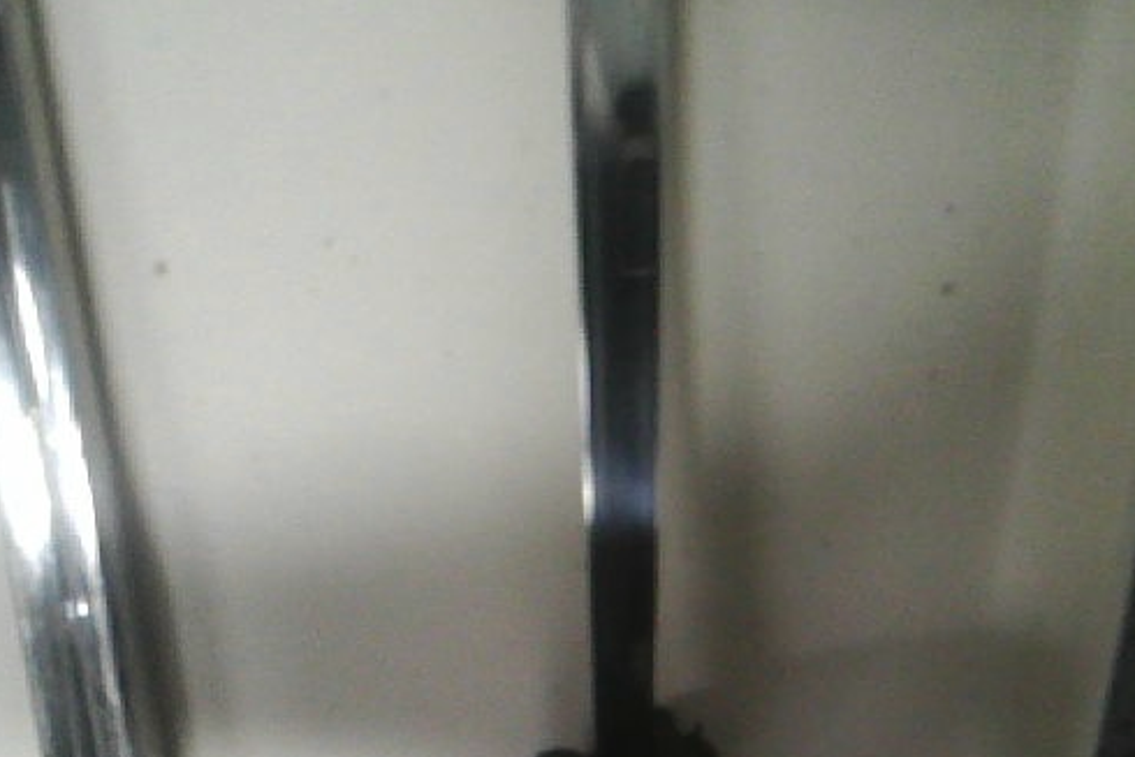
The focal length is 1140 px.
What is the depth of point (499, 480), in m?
0.12
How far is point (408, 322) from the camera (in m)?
0.11
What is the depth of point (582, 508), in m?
0.12
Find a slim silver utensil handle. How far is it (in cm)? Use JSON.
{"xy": [31, 343], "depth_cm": 11.3}
